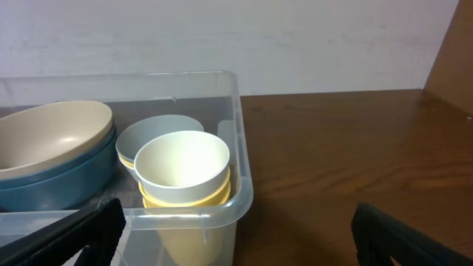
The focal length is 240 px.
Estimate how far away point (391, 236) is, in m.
0.072
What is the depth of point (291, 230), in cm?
28.5
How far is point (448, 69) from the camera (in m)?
0.558
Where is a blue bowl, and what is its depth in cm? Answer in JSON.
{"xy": [61, 191], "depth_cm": 27.7}
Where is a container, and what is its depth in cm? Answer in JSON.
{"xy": [197, 95], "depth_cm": 38.3}
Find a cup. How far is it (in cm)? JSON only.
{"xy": [181, 161], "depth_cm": 22.5}
